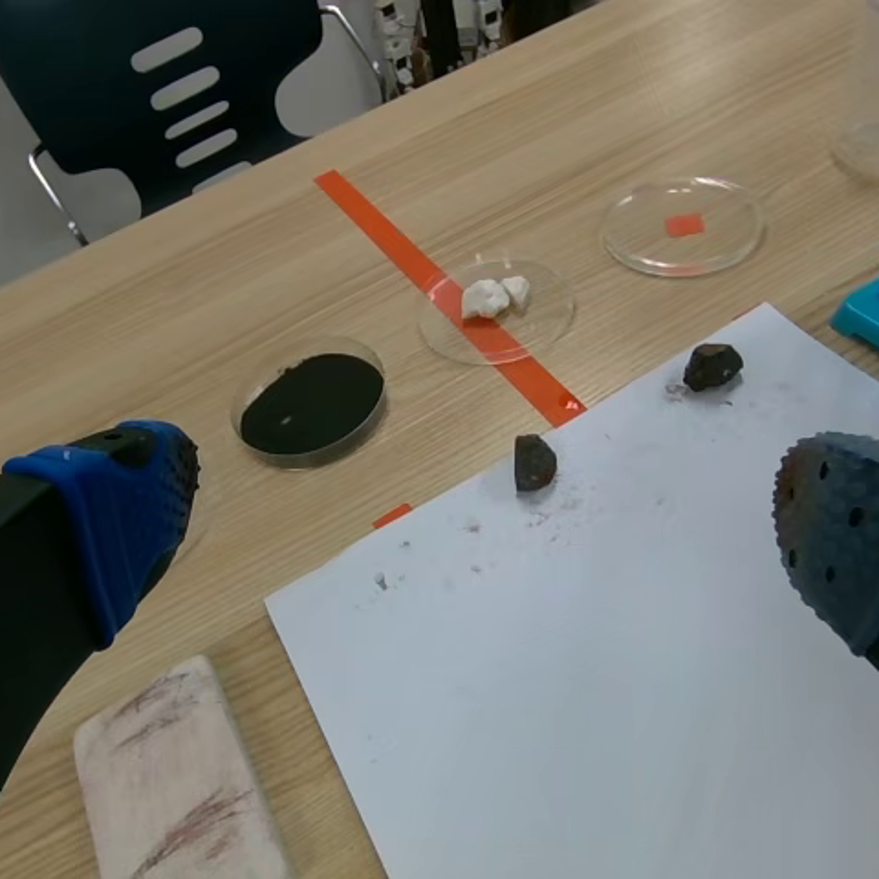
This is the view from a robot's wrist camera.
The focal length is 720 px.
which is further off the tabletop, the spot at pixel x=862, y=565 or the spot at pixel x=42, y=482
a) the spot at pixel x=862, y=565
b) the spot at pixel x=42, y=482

b

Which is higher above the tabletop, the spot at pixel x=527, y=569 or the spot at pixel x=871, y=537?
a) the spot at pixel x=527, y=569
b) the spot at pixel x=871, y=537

b

